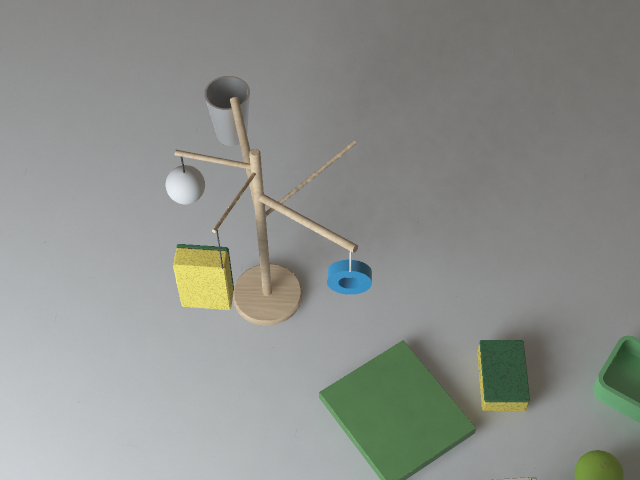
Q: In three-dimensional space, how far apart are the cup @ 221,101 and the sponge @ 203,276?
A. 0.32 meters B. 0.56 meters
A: A. 0.32 meters
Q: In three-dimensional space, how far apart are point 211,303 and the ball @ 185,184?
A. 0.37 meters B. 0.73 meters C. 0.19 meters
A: C. 0.19 meters
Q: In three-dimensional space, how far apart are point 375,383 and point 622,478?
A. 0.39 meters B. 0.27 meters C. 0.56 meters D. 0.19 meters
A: A. 0.39 meters
